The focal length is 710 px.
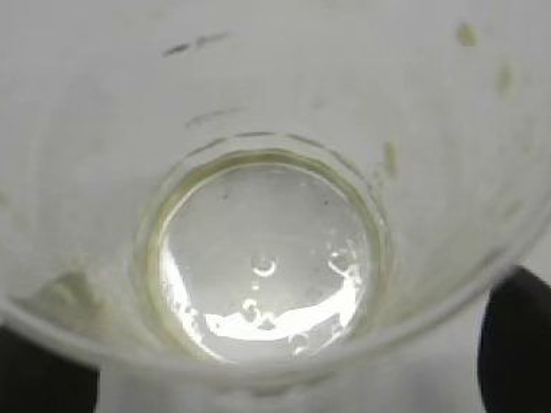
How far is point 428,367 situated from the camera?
0.157 meters

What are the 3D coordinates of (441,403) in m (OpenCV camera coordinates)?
(0.036, 0.043, 0.154)

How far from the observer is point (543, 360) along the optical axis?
9.9 centimetres

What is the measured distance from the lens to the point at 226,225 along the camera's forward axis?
171 mm

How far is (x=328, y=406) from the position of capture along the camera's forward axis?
6.11 inches

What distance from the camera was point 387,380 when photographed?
15.7 cm

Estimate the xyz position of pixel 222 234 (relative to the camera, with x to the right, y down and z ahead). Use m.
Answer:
(-0.013, 0.007, 0.170)

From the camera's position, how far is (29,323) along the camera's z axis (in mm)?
100

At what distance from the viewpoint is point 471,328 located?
0.525 ft

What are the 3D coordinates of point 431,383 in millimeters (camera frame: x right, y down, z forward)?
(34, 39, 156)

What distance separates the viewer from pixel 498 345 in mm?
114

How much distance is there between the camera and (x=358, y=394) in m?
0.156
